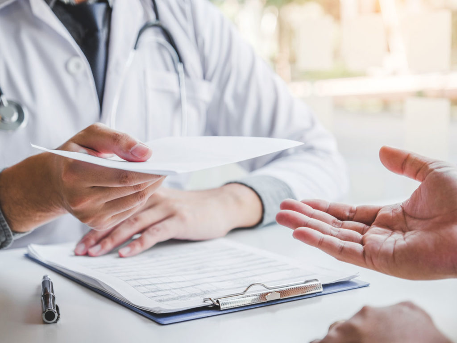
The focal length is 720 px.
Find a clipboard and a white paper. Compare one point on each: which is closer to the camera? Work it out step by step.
Clipboard: at (230, 298), depth ≈ 71.9 cm
White paper: at (181, 272), depth ≈ 82.1 cm
Depths: 71.9 < 82.1
Closer: clipboard
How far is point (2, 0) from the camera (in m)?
1.036
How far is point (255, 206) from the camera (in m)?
1.029
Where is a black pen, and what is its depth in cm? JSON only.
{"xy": [49, 302], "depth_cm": 71.3}
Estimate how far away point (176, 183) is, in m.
1.229
